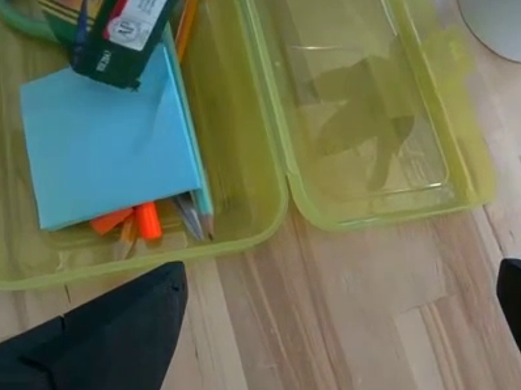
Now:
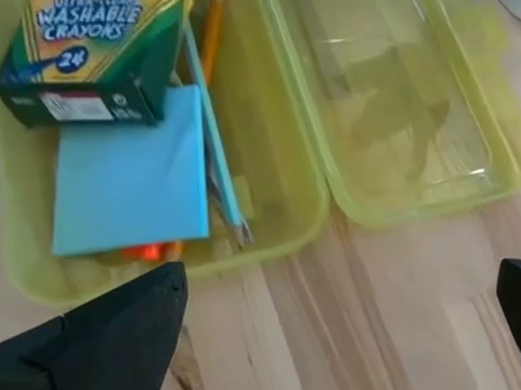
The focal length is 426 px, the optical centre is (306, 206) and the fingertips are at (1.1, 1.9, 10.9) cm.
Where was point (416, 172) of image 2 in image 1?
[377, 181]
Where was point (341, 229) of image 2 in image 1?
[298, 230]
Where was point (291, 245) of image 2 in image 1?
[248, 241]
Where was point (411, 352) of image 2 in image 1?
[358, 357]
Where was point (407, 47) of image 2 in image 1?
[378, 61]
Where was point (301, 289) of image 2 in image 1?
[254, 287]
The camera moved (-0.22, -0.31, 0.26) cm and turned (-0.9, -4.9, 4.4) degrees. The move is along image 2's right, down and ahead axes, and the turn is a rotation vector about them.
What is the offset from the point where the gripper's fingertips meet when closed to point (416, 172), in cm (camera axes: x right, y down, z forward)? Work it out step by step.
Match in image 1: (377, 181)
Lens distortion: small
With the camera's turn undone = (377, 181) rotated by (0.9, 4.9, -4.4) degrees = (413, 167)
Shift in y = 167 - 172 = -5 px, too small to triangulate
Estimated depth ≈ 25.7 cm
Right of the camera = (x - centre x) × depth / focal length = (416 - 306) × 25.7 / 426 = 6.6 cm
Down from the camera = (y - centre y) × depth / focal length = (172 - 206) × 25.7 / 426 = -2.1 cm
From the fingertips = (right, down, depth) - fingertips = (6.6, -2.1, 25.7) - (1.1, 1.9, 10.9) = (5.5, -4.0, 14.8) cm
If I closed now, would that point be between the fingertips? no
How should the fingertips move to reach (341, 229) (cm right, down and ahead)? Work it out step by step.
Match in image 1: (298, 230)
Lens distortion: small
With the camera's turn undone = (298, 230) rotated by (0.9, 4.9, -4.4) degrees = (336, 222)
Shift in y = 222 - 229 = -7 px, too small to triangulate
Estimated depth ≈ 23.7 cm
Right of the camera = (x - centre x) × depth / focal length = (341 - 306) × 23.7 / 426 = 1.9 cm
Down from the camera = (y - centre y) × depth / focal length = (229 - 206) × 23.7 / 426 = 1.3 cm
From the fingertips = (right, down, depth) - fingertips = (1.9, 1.3, 23.7) - (1.1, 1.9, 10.9) = (0.8, -0.6, 12.8) cm
If I closed now, would that point be between the fingertips? no
